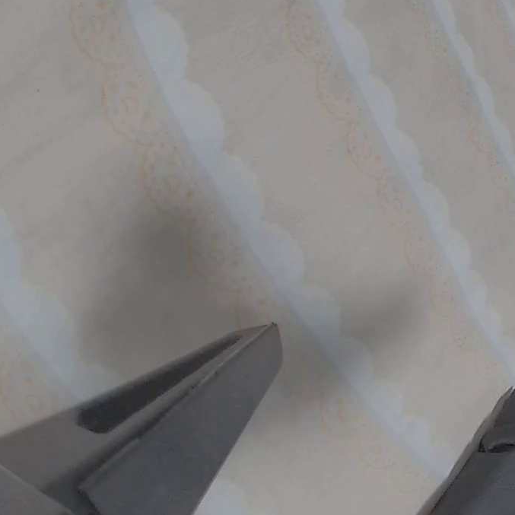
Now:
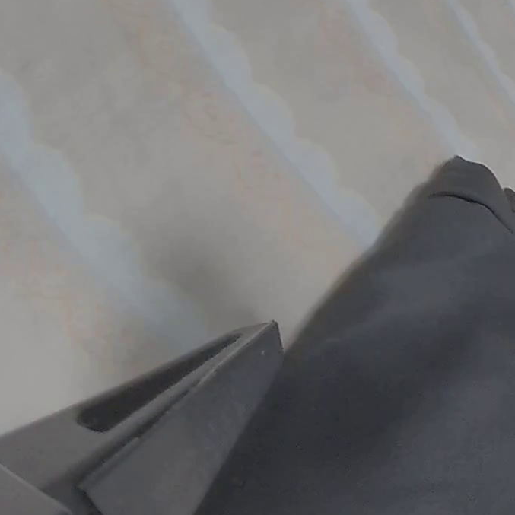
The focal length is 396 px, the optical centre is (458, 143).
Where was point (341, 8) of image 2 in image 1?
[447, 281]
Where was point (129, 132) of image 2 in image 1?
[282, 455]
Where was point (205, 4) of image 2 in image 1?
[337, 321]
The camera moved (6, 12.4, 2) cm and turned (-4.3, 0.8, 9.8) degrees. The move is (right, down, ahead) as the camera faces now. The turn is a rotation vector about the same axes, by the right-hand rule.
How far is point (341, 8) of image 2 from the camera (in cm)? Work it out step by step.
Same point in image 1: (447, 281)
Lens distortion: too large to triangulate
Depth: about 18.7 cm
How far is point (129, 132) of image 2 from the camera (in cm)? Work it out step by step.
Same point in image 1: (282, 455)
Lens distortion: too large to triangulate
Depth: about 10.8 cm
